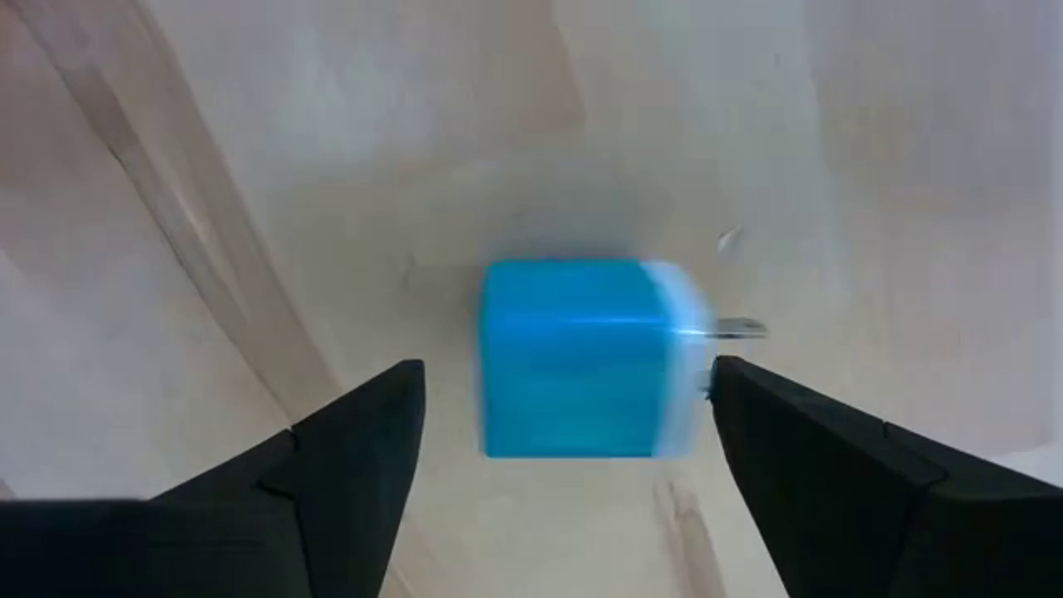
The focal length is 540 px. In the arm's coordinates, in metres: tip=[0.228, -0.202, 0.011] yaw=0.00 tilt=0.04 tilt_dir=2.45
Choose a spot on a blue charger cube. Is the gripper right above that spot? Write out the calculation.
Blue charger cube: pixel (572, 359)
Spot straight below the gripper: (583, 391)
Offset right in the picture ≈ -0.003 m
Offset up in the picture ≈ 0.011 m
Picture right, in the arm's axes = (cos(yaw), sin(yaw)) = (cos(0.00), sin(0.00)) = (1.000, 0.000)
Picture up, in the arm's axes = (-sin(yaw), cos(yaw)) = (0.000, 1.000)
Move = offset right × picture right + offset up × picture up = -0.003 × (1.000, 0.000) + 0.011 × (0.000, 1.000) = (-0.003, 0.011) m
New position = tip + move = (0.228, -0.202) + (-0.003, 0.011) = (0.225, -0.191) m
Length of the move = √((-0.003)² + 0.011²) = 0.011 m
Lined up (within 0.02 m)? 0.011 < 0.02, so yes
